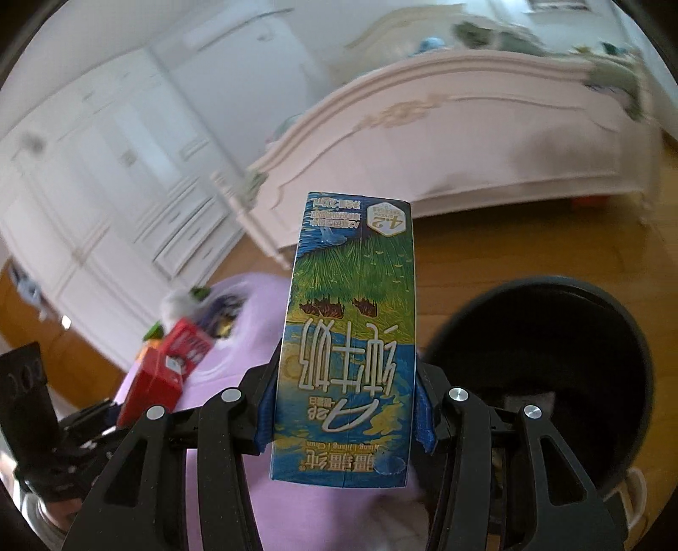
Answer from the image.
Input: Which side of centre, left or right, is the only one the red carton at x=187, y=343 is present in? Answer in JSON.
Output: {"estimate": "left"}
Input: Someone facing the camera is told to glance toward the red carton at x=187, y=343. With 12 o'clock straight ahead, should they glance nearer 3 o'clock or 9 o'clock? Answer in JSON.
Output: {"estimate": "3 o'clock"}
